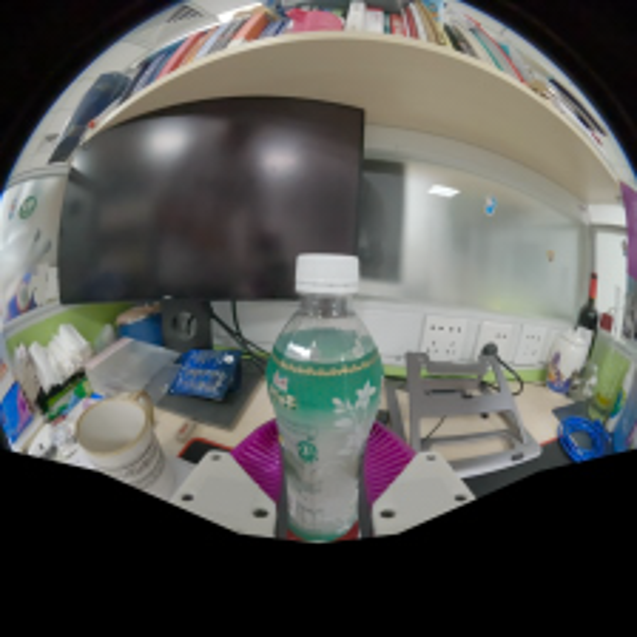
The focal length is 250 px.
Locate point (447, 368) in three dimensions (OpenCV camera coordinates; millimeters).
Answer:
(201, 79, 346)

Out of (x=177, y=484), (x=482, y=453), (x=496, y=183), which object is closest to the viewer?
(x=177, y=484)

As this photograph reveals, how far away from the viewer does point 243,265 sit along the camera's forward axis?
0.33m

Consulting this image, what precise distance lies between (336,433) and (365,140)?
44.2cm

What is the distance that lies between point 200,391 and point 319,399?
0.965ft

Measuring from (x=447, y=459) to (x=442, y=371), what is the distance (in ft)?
0.47

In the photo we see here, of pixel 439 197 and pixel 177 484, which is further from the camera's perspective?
pixel 439 197

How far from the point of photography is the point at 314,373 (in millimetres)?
92

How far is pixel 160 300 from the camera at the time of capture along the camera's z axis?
321mm

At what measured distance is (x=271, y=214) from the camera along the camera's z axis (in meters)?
0.32

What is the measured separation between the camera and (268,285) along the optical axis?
1.138 ft

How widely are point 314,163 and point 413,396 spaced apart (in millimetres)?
349

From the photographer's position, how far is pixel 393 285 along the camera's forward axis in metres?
0.43

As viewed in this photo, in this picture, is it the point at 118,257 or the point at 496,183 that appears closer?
the point at 118,257

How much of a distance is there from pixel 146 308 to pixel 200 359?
185mm

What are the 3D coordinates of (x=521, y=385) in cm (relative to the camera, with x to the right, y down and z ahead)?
(35.7, 11.9, 31.3)

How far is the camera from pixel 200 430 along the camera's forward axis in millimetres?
281

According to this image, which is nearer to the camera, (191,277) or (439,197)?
(191,277)

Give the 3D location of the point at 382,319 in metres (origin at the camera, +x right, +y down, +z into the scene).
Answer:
(0.109, 0.004, 0.419)

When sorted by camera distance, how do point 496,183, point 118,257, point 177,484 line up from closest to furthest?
point 177,484 < point 118,257 < point 496,183

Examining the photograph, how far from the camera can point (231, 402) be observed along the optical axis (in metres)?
0.34

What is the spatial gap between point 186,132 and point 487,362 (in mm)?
606

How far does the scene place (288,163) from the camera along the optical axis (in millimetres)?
297
